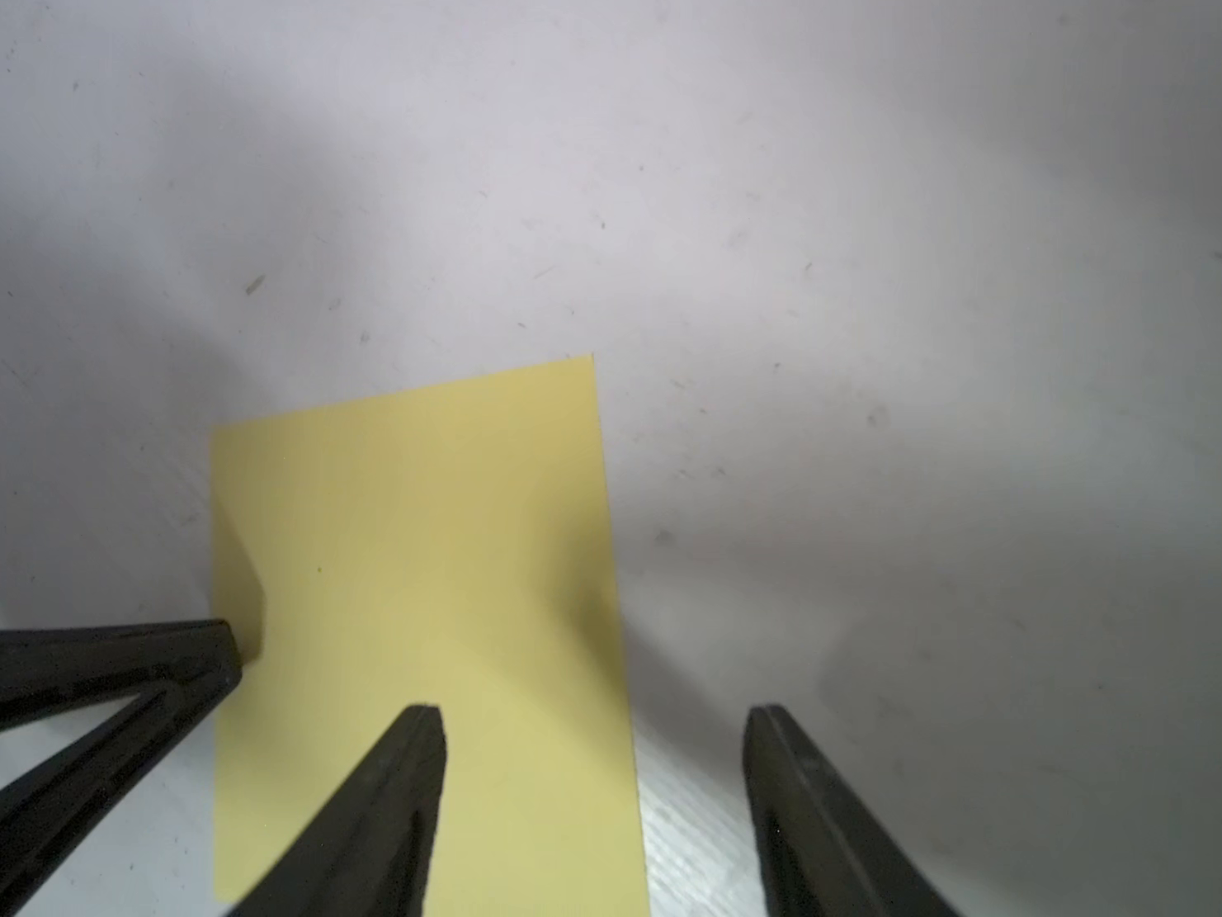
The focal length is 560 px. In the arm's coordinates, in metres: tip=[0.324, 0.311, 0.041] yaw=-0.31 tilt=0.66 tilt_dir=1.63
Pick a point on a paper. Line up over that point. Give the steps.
Paper: at (414, 564)
Going straight down, the gripper lands at: (629, 683)
Offset right in the picture ≈ -0.054 m
Offset up in the picture ≈ 0.022 m
Picture right, in the arm's axes = (cos(yaw), sin(yaw)) = (cos(-0.31), sin(-0.31)) = (0.952, -0.305)
Picture up, in the arm's axes = (-sin(yaw), cos(yaw)) = (0.305, 0.952)
Move = offset right * picture right + offset up * picture up = -0.054 * (0.952, -0.305) + 0.022 * (0.305, 0.952) = (-0.045, 0.037) m
Goal = tip + move = (0.324, 0.311) + (-0.045, 0.037) = (0.279, 0.348) m
Length of the move = sqrt((-0.045)^2 + 0.037^2) = 0.058 m
Lined up already (within 0.02 m)? 0.058 >= 0.02, so no
